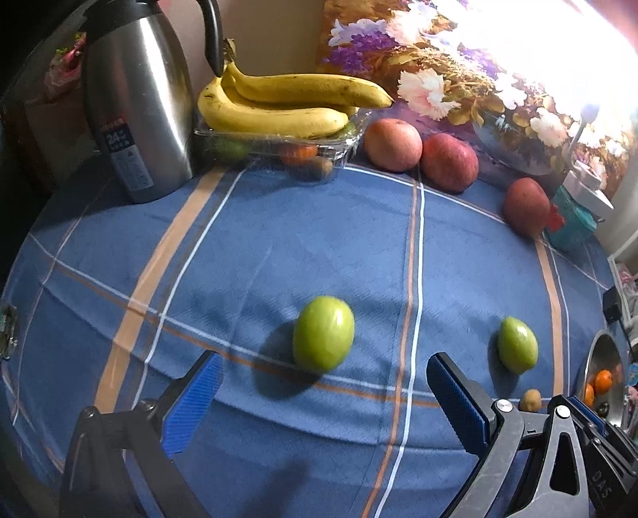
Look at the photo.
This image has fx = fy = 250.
To crop this photo so the brushed-steel kettle stays in but the smooth green fruit seen at (324, 328) is cut off, which side should I trim from, left or right?
right
Of the two sideways gaps around the brushed-steel kettle, is the gap to the left border the larger one?
no
